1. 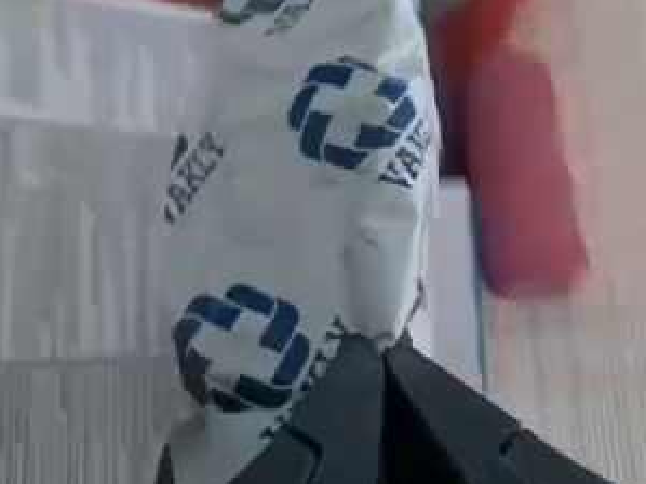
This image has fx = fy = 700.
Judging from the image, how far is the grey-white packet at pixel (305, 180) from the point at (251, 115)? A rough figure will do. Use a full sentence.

distance from the grey-white packet at pixel (305, 180) to the point at (251, 115) is roughly 18 millimeters

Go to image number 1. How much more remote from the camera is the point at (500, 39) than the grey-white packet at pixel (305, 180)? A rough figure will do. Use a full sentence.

Measured from the camera, the point at (500, 39) sits behind the grey-white packet at pixel (305, 180) by 202 millimeters.

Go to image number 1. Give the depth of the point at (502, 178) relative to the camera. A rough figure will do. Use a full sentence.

From where the picture was taken, the point at (502, 178) is about 283 millimeters away.

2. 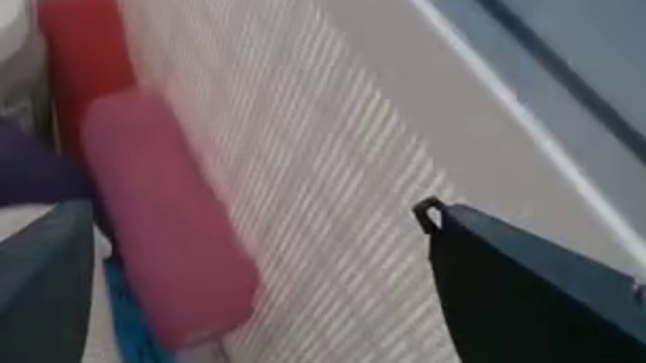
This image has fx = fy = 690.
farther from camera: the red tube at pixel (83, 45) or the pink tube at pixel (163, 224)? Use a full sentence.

Between the red tube at pixel (83, 45) and the pink tube at pixel (163, 224), the object deeper in the scene is the red tube.

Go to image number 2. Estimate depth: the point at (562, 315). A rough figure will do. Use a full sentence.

The point at (562, 315) has a depth from the camera of 80 millimeters.

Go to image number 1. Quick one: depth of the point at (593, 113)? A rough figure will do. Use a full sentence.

The range from the camera to the point at (593, 113) is 291 millimeters.

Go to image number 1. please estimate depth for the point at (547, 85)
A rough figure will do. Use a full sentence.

Relative to the camera, the point at (547, 85) sits at a depth of 310 millimeters.

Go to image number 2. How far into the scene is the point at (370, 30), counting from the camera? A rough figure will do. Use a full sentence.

The estimated depth of the point at (370, 30) from the camera is 185 millimeters.

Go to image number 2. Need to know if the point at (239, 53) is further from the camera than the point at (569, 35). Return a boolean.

False

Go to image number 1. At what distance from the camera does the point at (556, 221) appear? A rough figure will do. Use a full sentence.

The point at (556, 221) has a depth from the camera of 289 millimeters.

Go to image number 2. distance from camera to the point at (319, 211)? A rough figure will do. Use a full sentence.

Along the camera's viewing axis, the point at (319, 211) is 228 millimeters out.

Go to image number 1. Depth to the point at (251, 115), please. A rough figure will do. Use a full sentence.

The image puts the point at (251, 115) at a depth of 123 millimeters.

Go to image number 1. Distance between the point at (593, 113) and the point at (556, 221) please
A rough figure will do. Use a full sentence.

The direct distance between the point at (593, 113) and the point at (556, 221) works out to 48 millimeters.

